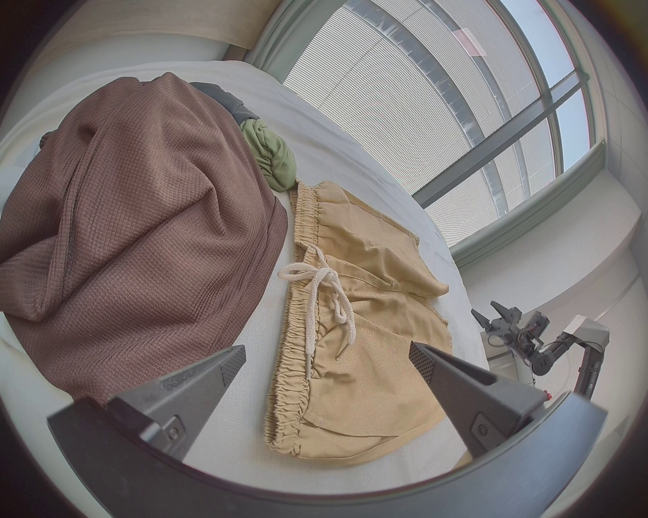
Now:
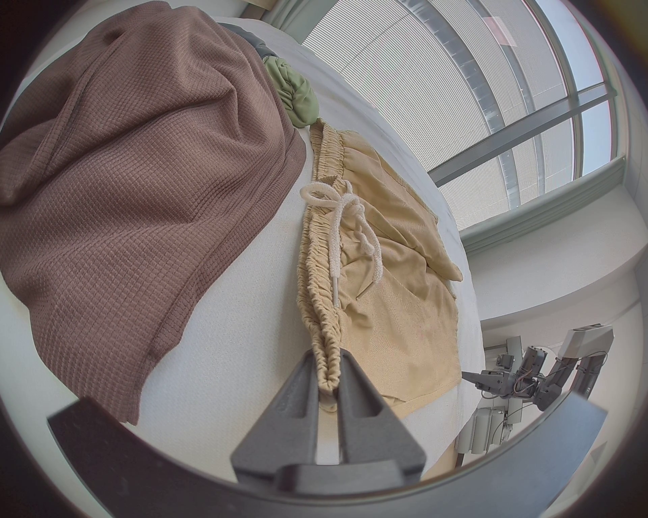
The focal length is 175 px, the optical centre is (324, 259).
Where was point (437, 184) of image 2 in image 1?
[424, 205]
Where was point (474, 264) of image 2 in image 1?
[468, 277]
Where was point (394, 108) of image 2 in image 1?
[375, 137]
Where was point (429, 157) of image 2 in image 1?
[416, 178]
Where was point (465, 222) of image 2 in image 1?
[455, 237]
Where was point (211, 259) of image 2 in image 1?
[215, 350]
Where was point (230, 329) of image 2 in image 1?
[235, 397]
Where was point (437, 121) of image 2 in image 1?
[418, 144]
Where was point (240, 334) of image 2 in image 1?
[244, 400]
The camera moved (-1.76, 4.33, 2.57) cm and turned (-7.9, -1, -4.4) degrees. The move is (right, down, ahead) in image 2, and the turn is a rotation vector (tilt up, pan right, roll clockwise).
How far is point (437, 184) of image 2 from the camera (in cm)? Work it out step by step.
In image 1: (424, 205)
Lens distortion: too large to triangulate
Estimated depth ≈ 121.0 cm
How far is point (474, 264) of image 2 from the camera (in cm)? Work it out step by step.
In image 1: (468, 277)
Lens distortion: too large to triangulate
Estimated depth ≈ 159.5 cm
